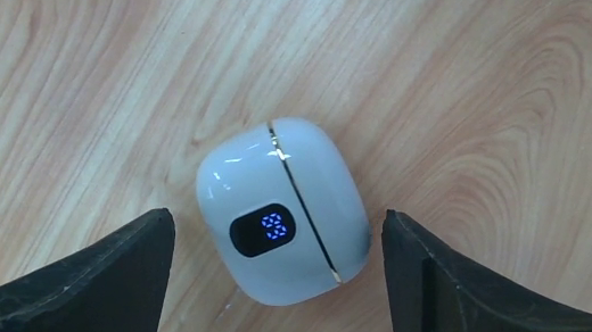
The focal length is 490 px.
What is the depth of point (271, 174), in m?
0.14
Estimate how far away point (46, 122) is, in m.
0.16
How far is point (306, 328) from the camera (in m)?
0.17
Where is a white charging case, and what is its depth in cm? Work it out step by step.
Pixel: (280, 204)
Endpoints: (247, 130), (320, 294)
Span in pixels = √((320 - 247)² + (294 - 130)²) = 180 px
Physical span ≈ 5.2 cm
Depth = focal length · physical span / span in pixels = 490 · 5.2 / 180 = 14.2 cm
